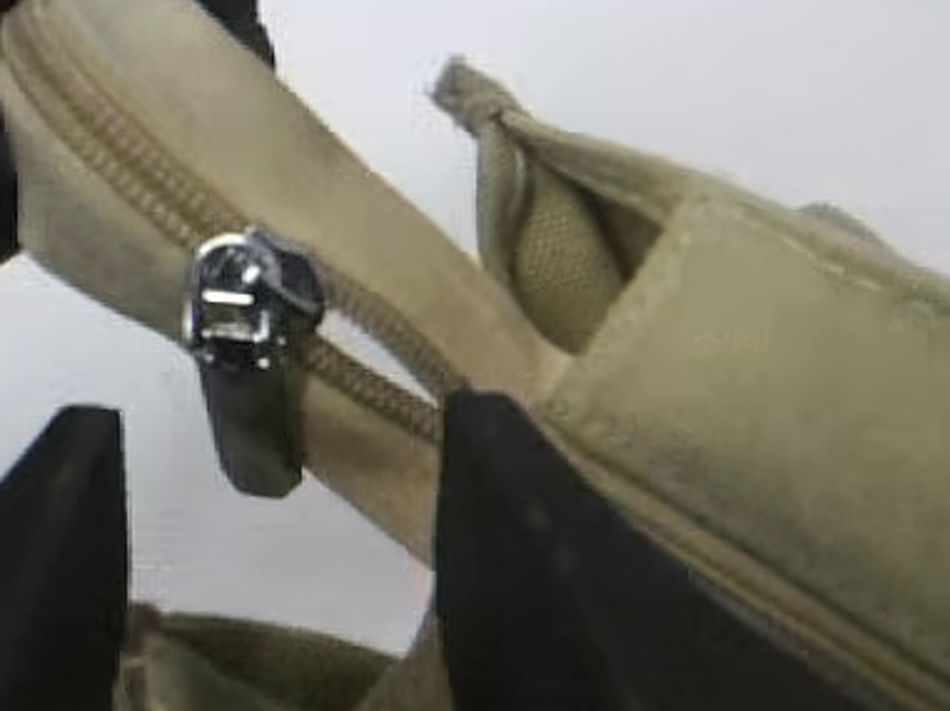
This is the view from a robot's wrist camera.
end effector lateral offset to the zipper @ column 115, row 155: left: 1.7 centimeters
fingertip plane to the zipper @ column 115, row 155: 2.1 centimeters
